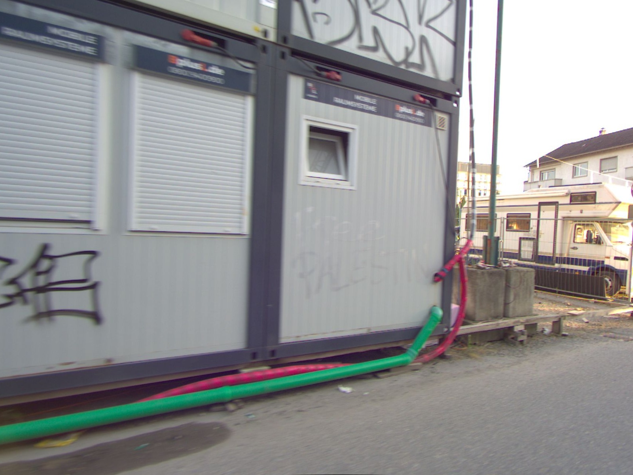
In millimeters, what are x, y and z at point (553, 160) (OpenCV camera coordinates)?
(26714, -8332, 42364)

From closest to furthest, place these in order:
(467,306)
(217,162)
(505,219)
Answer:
(217,162) → (467,306) → (505,219)

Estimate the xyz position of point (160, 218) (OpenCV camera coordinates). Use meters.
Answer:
(-1.24, -0.14, 3.20)

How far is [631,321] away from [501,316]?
3.42 meters

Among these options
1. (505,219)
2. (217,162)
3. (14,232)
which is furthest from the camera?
(505,219)

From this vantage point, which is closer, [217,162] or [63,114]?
[63,114]

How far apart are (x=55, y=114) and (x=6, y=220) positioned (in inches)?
30.5

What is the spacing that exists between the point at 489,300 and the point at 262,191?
148 inches

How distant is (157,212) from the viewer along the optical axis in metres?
3.19

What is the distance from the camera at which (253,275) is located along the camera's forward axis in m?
3.53

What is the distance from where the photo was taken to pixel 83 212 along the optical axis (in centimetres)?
298

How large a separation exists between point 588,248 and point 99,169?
11.9 m

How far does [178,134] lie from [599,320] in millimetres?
7739

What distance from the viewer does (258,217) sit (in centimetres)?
355

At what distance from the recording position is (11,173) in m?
2.78

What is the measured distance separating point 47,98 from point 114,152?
1.67 feet

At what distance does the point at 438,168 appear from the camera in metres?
4.54

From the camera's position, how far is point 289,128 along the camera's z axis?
12.1 ft

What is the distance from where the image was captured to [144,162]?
315 cm

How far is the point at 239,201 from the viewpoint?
347cm

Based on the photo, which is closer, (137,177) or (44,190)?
(44,190)

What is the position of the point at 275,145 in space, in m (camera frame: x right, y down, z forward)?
(-0.37, -0.82, 3.64)
